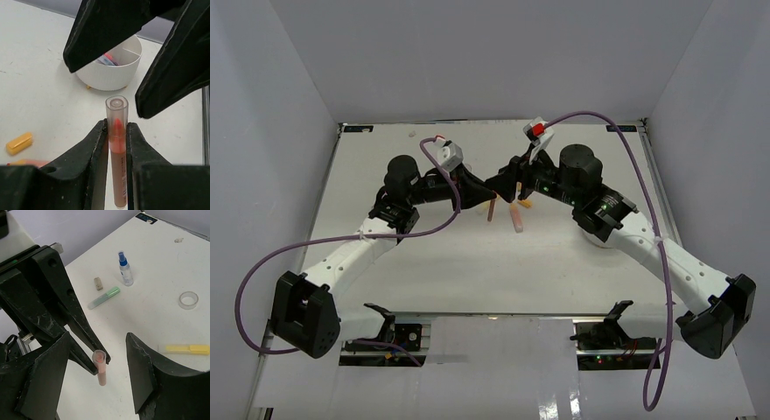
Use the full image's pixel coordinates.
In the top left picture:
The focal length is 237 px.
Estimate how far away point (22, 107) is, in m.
0.474
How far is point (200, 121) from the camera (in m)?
0.550
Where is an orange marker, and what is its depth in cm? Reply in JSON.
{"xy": [117, 153], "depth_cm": 14.9}
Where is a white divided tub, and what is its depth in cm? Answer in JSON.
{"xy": [110, 72], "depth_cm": 47.5}
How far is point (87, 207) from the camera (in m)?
0.069
